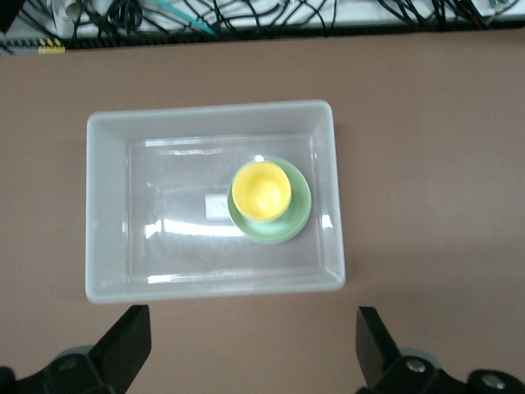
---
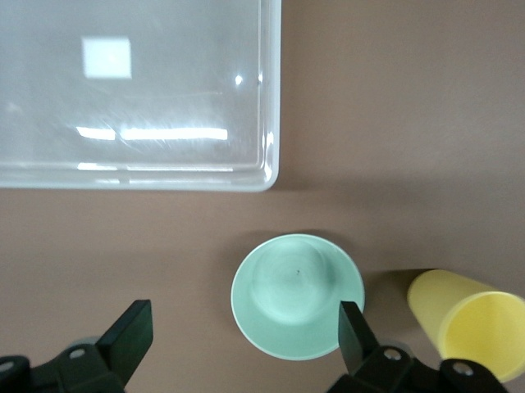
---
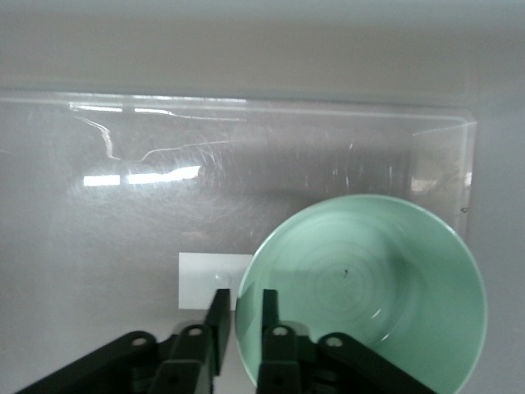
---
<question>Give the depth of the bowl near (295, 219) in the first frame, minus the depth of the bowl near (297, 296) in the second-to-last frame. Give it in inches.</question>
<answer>6.1 inches</answer>
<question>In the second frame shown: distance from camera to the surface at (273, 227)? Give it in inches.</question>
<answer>approximately 12.7 inches</answer>
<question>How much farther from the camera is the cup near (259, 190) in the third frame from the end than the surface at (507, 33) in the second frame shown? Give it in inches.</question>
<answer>5.7 inches</answer>
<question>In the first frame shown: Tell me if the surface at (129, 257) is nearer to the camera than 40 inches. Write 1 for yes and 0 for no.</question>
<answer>1</answer>
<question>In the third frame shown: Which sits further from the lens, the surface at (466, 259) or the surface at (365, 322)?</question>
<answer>the surface at (365, 322)</answer>
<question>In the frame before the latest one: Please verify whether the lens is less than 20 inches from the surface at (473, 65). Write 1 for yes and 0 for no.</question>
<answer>1</answer>
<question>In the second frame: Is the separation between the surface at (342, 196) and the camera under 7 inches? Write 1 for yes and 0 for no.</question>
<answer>0</answer>
